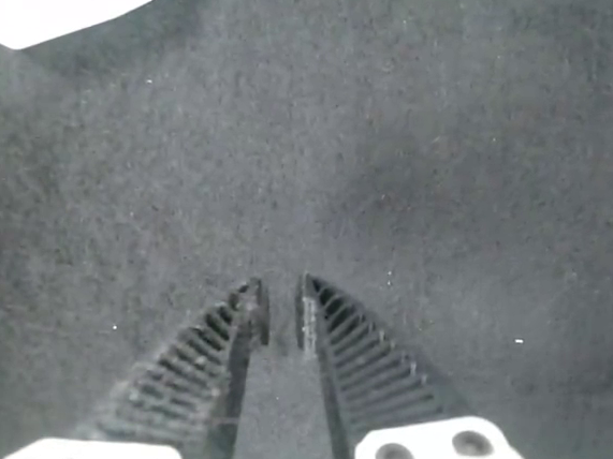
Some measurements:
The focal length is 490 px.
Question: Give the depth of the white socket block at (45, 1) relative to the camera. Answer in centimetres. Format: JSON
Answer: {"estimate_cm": 13.0}

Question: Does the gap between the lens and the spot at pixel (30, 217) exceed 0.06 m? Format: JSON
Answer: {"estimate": true}

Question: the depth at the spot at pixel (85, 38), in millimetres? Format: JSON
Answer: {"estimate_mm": 149}

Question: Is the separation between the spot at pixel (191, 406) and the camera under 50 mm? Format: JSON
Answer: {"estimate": false}

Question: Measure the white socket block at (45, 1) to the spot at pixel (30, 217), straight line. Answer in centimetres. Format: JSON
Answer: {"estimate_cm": 6.7}

